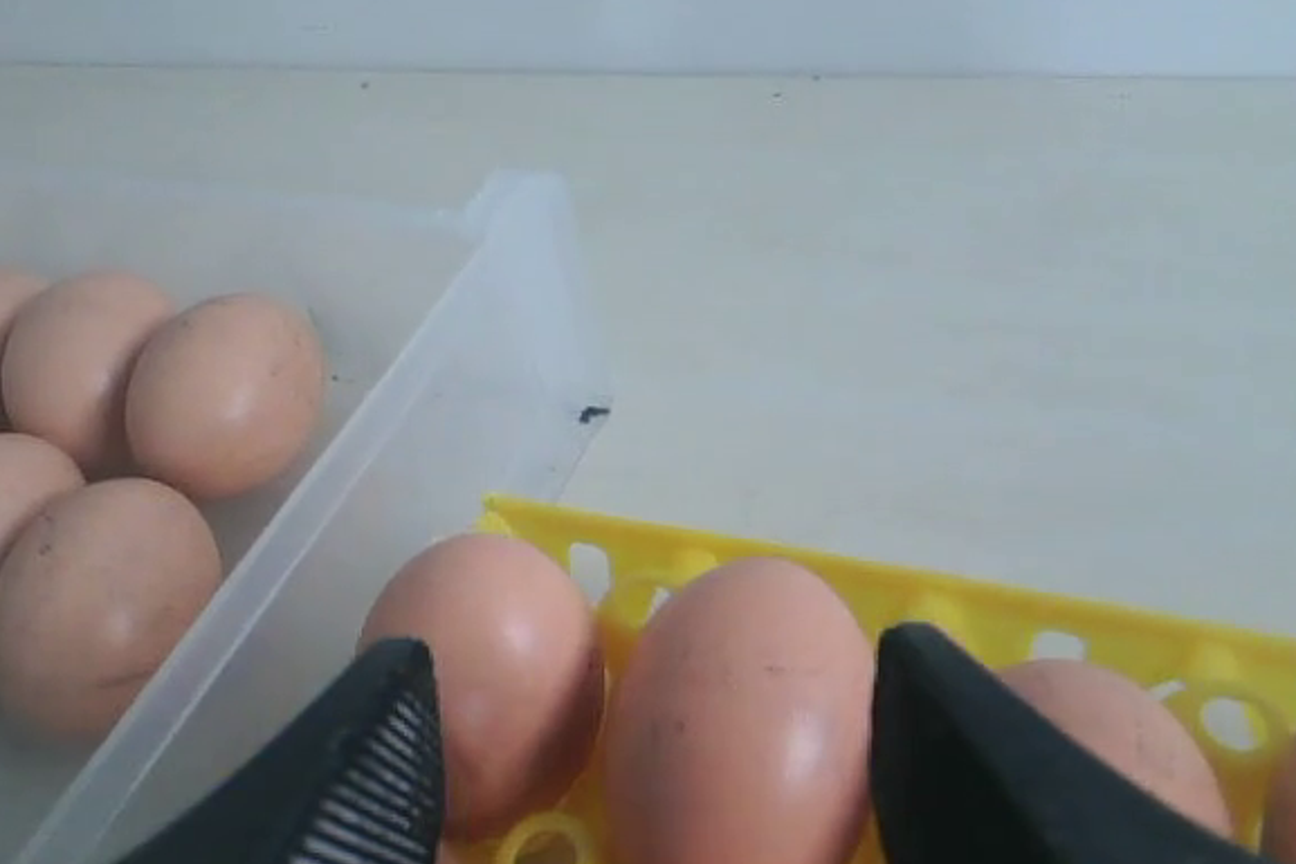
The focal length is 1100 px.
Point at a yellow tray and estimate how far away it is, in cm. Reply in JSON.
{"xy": [1243, 685], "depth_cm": 17.7}
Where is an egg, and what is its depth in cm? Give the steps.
Pixel: (504, 618)
Edges: (435, 543), (556, 799)
Apparent span = √((556 − 435)² + (799 − 543)²) = 283 px
True span ≈ 4.5 cm
Distance from the camera = focal length × true span / apparent span = 1100 × 4.5 / 283 = 17.5 cm
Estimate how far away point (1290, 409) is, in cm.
27.0
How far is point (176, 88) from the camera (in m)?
0.464
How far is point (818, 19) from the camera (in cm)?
39.2
